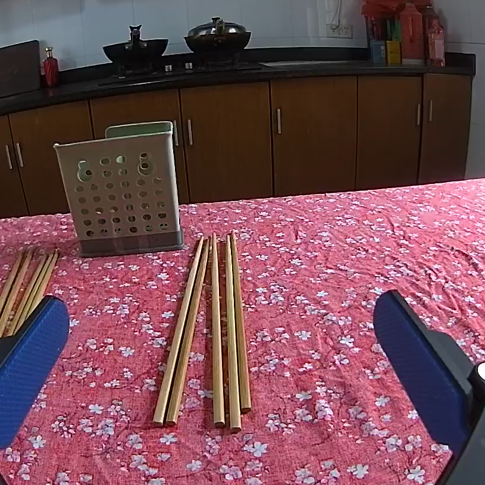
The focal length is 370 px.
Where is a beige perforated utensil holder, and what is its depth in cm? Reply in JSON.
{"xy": [121, 177], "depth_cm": 39.7}
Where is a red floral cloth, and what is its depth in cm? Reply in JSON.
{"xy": [333, 459], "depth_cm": 17.5}
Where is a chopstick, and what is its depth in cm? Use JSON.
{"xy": [194, 268], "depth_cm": 39.1}
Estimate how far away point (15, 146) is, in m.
1.439
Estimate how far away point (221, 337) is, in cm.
29.2
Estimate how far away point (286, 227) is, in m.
0.477
